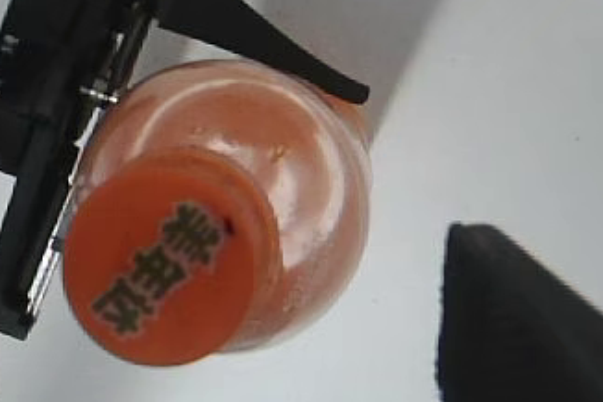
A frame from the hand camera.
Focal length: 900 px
What distance is the cap at (171, 275) from the camera at?
Around 0.125 metres.

sideways and vertical correction to aim the gripper at the cap at (171, 275)?
Slide 0.007 metres to the left and 0.001 metres up.

